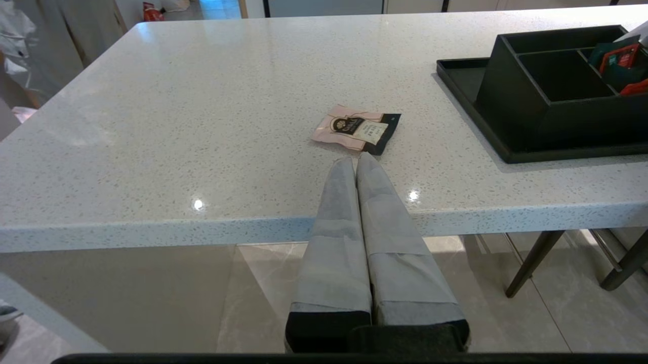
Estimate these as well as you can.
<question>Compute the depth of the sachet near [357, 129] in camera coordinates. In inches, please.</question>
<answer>About 15.8 in from the camera.</answer>
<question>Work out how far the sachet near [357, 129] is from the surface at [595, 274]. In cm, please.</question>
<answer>Around 133.0 cm.</answer>
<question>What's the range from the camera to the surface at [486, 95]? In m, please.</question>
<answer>Looks like 0.414 m.</answer>
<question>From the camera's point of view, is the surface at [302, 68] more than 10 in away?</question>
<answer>yes</answer>
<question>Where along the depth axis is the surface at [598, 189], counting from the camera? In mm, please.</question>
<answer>I'd say 331 mm.</answer>
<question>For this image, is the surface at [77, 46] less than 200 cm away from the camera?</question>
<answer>yes</answer>
